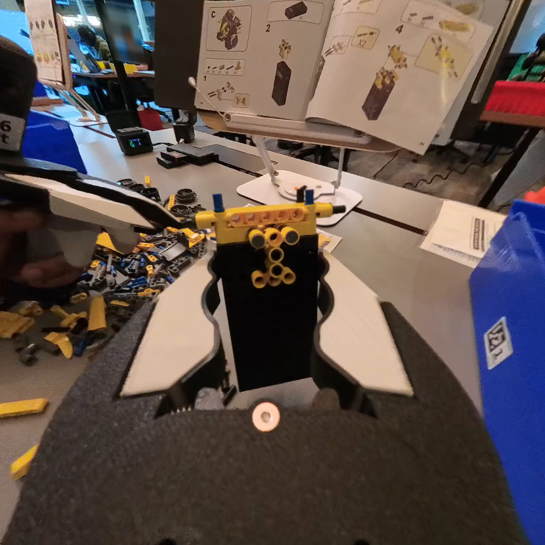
The white stand near x=261, y=191 appears at a camera distance of 47 cm.
Judging by eye, the grey table near x=398, y=265 is 32 cm from the camera.
The distance between the lens and the spot at x=69, y=333 is 22 cm.
Between the spot at x=538, y=9 and the spot at x=540, y=381, the one that lies farther from the camera is the spot at x=538, y=9.
The segment joining the grey table near x=398, y=265 and the white stand near x=261, y=191 has a length of 30 cm.
Weighing the spot at x=360, y=336 against the spot at x=433, y=148 for camera distance, the nearer is the spot at x=360, y=336.
